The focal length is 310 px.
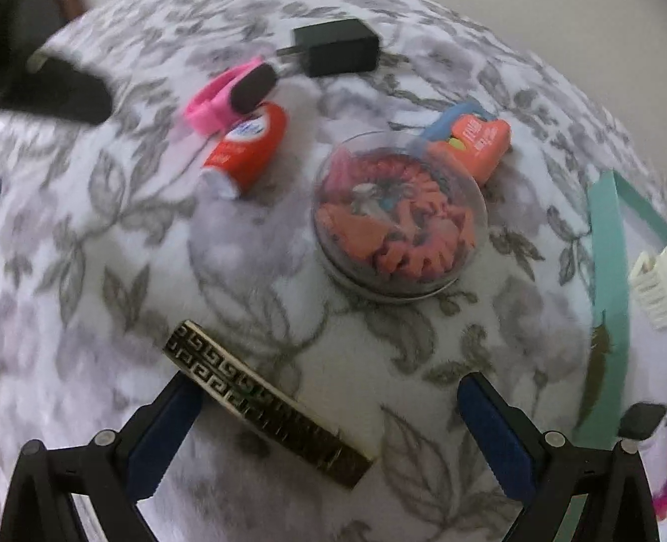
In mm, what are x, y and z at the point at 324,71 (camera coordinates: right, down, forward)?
(-5, -126, 166)

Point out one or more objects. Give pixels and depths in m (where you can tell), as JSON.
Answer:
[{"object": "gold-and-black patterned bar", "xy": [267, 403], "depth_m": 0.092}, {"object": "white clip", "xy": [655, 290]}]

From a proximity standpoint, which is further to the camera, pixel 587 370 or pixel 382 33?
pixel 382 33

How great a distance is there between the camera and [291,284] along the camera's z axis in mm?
117

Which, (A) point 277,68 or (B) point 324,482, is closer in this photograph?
(B) point 324,482

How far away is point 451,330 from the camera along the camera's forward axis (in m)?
0.114

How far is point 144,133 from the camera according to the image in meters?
0.144

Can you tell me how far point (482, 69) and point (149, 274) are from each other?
27.6 centimetres

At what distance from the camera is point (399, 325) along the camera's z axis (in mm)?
114

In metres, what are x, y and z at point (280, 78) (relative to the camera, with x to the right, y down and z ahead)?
(-0.033, -0.122, 0.166)

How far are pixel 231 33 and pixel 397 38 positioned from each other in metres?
0.139

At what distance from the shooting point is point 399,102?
163 mm

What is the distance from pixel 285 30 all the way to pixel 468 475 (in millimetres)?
312

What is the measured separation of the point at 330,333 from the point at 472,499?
0.298ft

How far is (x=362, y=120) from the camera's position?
15.4 centimetres

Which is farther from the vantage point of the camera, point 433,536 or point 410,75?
point 410,75

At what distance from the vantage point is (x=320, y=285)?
11.7cm

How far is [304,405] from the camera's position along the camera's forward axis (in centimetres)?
10.0
